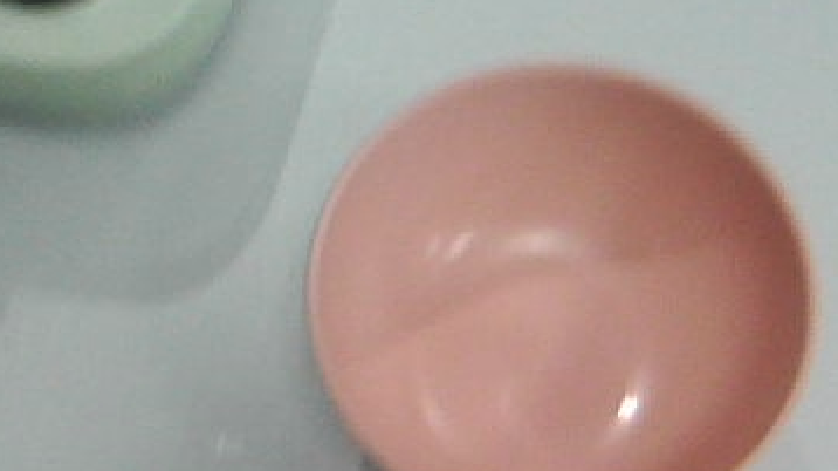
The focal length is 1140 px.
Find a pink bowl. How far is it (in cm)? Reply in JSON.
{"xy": [562, 270], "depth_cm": 35.7}
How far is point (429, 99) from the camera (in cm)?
34.7
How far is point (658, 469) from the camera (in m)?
0.33
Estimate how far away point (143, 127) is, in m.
0.39
